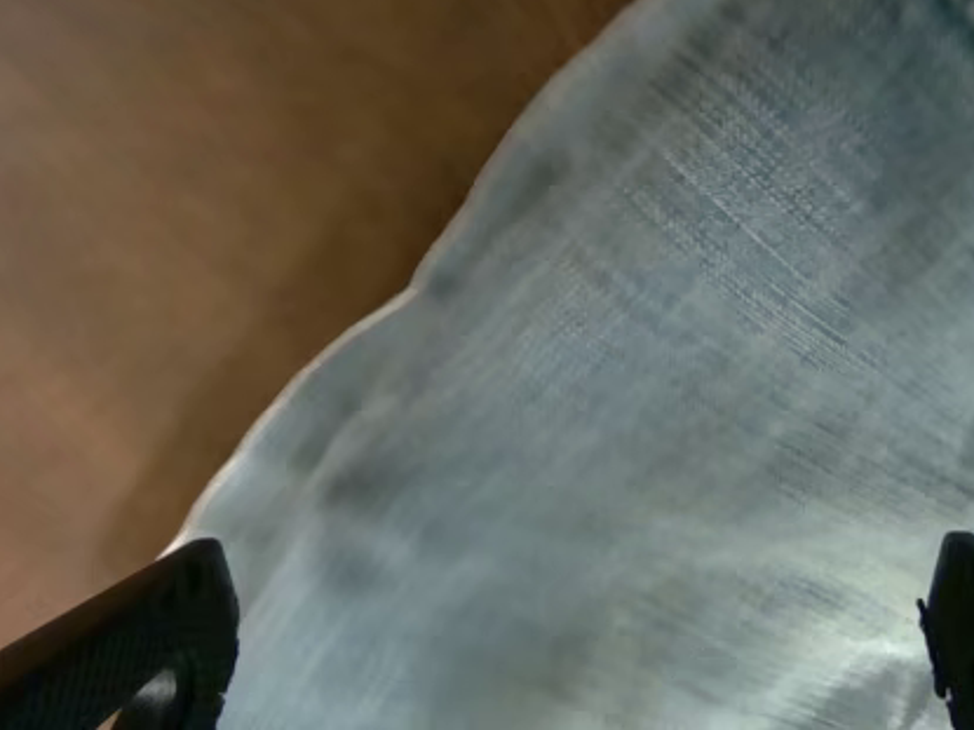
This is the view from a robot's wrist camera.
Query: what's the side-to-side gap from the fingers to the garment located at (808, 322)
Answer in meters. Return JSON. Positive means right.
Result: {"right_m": 0.051}
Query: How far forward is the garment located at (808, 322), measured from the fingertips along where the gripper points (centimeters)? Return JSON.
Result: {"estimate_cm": 8.6}
